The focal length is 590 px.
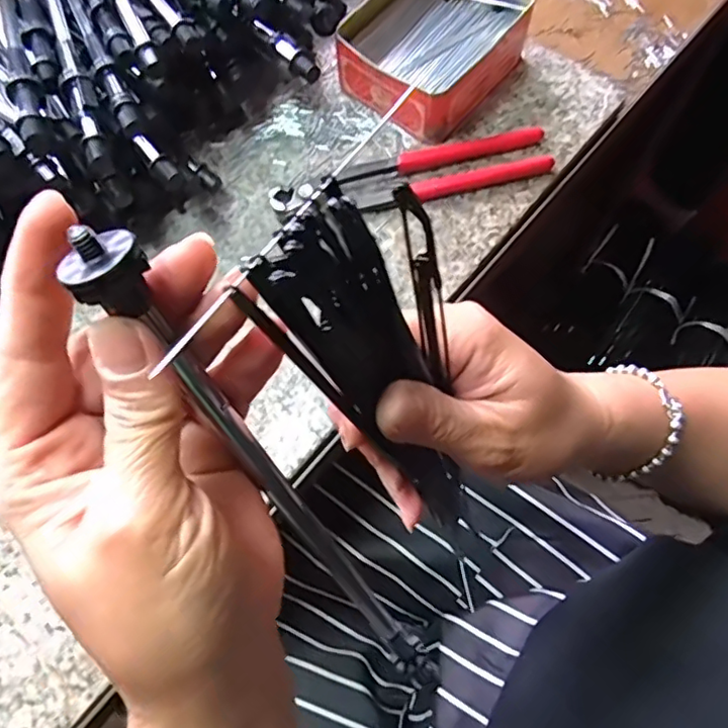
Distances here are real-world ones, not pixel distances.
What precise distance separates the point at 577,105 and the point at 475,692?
422 mm

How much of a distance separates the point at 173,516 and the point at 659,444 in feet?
0.703

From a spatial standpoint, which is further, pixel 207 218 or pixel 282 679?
pixel 207 218

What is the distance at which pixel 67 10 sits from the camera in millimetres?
384

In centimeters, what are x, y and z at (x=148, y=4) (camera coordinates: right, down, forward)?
(-13.6, -22.6, 37.1)

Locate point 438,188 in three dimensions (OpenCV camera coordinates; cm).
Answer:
(5.3, -12.4, 41.6)

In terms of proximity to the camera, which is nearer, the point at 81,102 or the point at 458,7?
the point at 81,102

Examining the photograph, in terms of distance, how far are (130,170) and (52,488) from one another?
285 millimetres

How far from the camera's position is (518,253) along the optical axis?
1.001 metres

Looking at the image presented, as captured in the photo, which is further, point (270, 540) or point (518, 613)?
point (518, 613)

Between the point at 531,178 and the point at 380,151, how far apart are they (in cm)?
11.1

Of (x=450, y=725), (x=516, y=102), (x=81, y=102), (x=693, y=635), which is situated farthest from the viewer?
(x=516, y=102)

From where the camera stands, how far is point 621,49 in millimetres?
485

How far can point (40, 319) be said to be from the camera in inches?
5.93

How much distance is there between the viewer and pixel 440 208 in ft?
1.362

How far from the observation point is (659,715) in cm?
22.5

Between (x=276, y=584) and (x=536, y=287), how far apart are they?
904 mm

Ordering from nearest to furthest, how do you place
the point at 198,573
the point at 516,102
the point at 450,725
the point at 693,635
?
the point at 198,573 < the point at 693,635 < the point at 450,725 < the point at 516,102

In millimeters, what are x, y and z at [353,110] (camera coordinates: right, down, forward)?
(-8, -192, 445)

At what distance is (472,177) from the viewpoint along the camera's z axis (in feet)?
1.366

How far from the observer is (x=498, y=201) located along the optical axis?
1.361ft

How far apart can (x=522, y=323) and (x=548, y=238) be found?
0.499ft

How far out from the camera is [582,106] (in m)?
0.437
